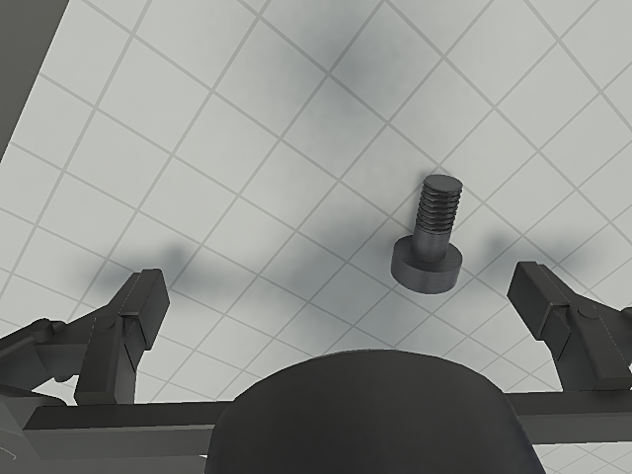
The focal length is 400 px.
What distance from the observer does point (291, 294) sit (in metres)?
0.156

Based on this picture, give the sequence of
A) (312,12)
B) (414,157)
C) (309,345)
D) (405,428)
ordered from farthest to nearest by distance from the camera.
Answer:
1. (309,345)
2. (414,157)
3. (312,12)
4. (405,428)

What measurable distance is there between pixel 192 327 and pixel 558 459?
231 millimetres

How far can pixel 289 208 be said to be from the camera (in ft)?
0.447

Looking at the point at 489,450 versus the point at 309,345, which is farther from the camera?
the point at 309,345

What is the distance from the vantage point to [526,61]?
118mm

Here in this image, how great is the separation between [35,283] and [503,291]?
0.177 m

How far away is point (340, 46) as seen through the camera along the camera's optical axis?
0.364ft

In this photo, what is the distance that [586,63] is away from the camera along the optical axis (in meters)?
0.119

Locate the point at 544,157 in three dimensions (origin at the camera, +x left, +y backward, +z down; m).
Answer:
(-0.076, -0.134, -0.026)

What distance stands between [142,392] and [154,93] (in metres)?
0.130

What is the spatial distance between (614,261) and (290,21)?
0.500 feet

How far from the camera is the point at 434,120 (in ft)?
0.408

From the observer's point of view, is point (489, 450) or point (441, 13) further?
point (441, 13)

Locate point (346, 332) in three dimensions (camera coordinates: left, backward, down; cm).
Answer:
(-1.3, -16.9, 4.0)

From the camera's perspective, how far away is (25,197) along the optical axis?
126mm

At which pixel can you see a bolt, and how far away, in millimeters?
(431, 240), 128 millimeters

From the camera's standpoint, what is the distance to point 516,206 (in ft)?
0.472
